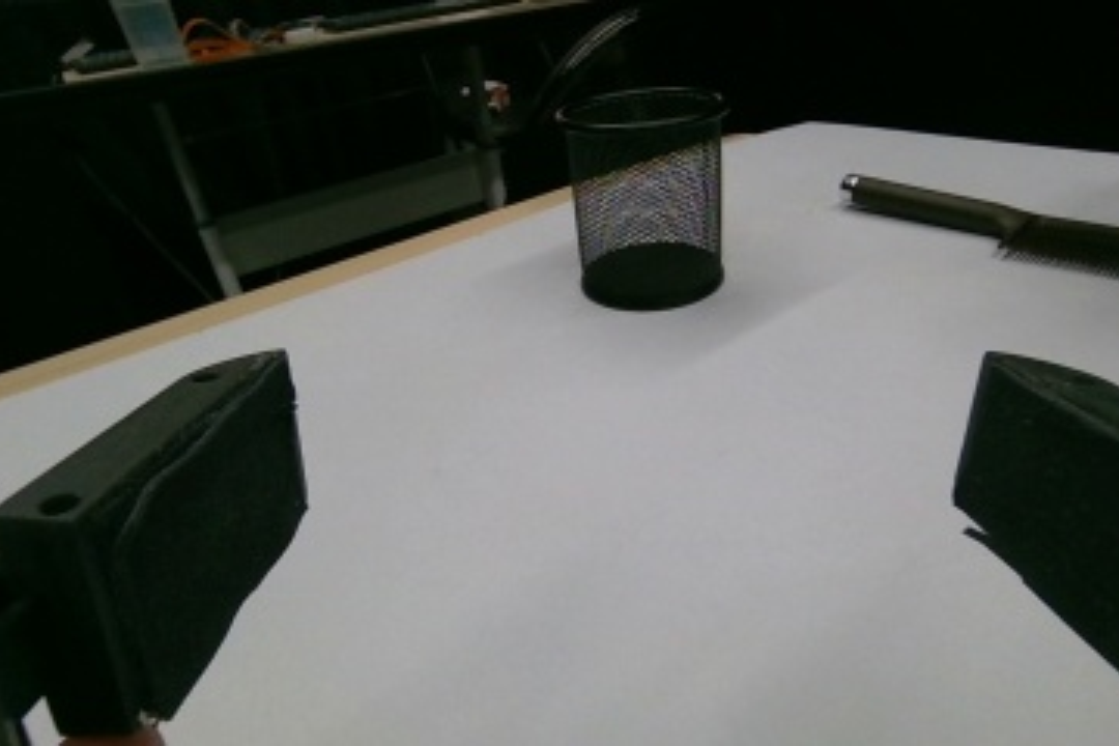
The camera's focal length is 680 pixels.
**For a viewer looking at a mirror reflection of this photo, which item sits on the right-hand side, the cup near (644, 194) or the comb near (1058, 237)?**
the cup

**To drop the comb near (1058, 237) out of the shot soonest, which way should the camera pan, right or left?**
left

